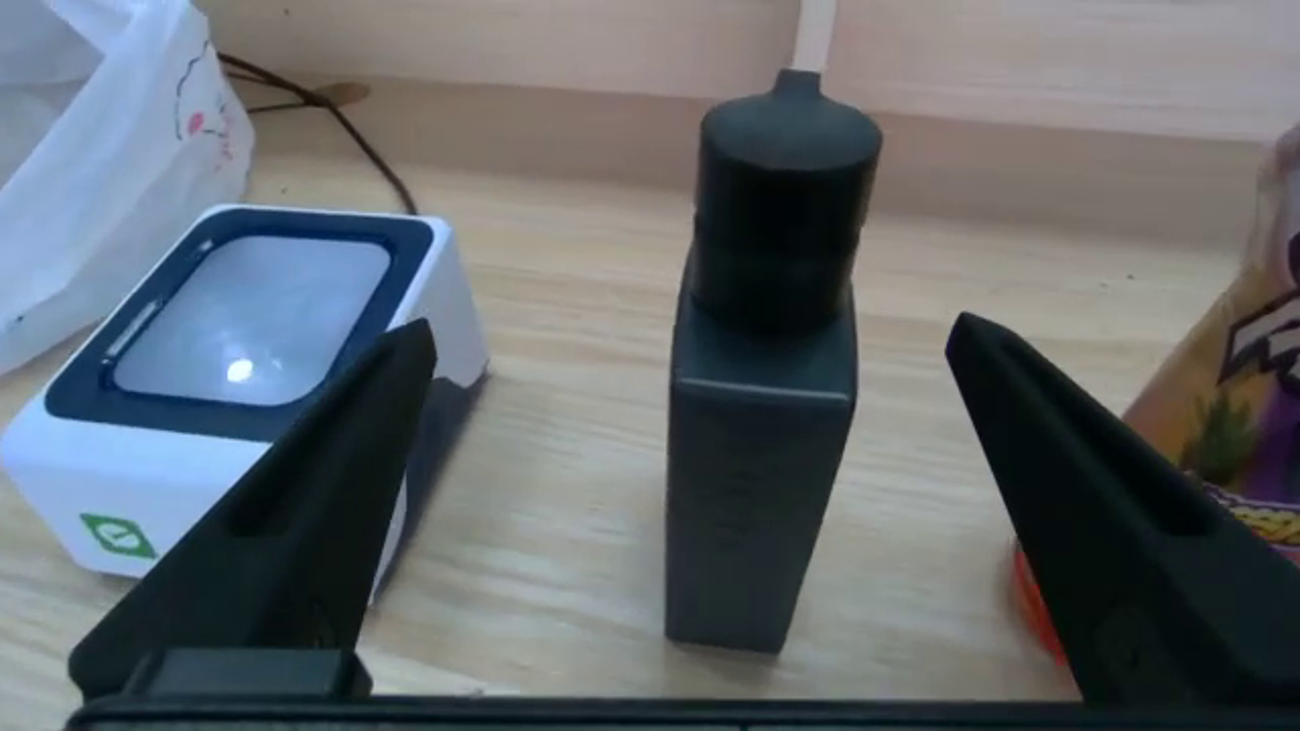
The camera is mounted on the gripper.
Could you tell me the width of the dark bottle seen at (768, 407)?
~3.4 centimetres
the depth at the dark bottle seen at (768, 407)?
~12.3 centimetres
